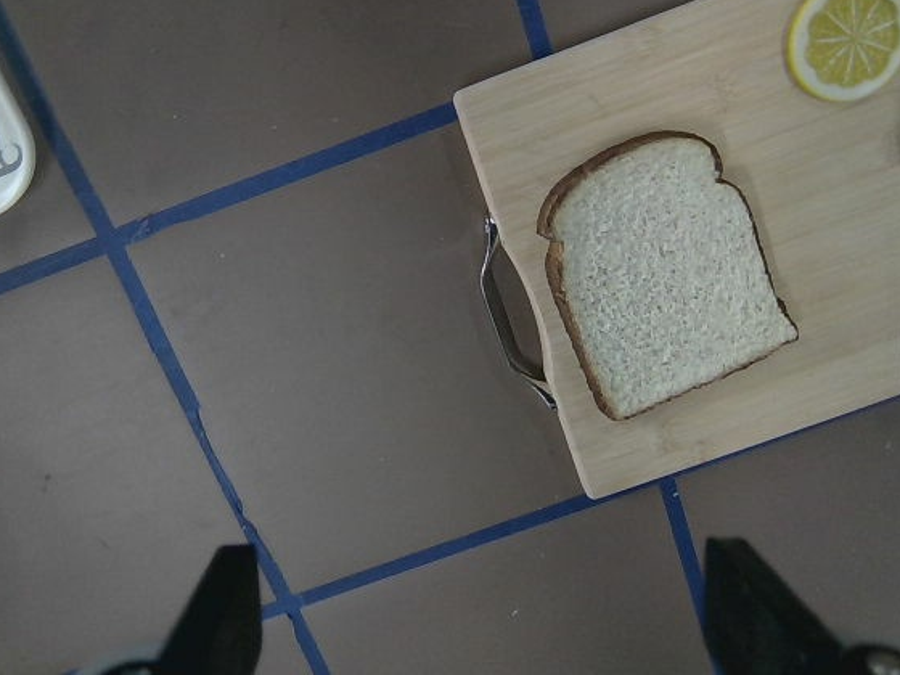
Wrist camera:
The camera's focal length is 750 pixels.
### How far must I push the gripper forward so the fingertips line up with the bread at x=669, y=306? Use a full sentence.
The axial distance from the jaws to the bread at x=669, y=306 is 0.222 m.

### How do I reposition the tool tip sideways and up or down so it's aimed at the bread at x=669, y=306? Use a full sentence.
Centering the claw on the bread at x=669, y=306 means moving it 0.111 m right and 0.028 m up.

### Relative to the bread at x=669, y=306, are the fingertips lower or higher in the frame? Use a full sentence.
In the frame, the fingertips appear lower than the bread at x=669, y=306.

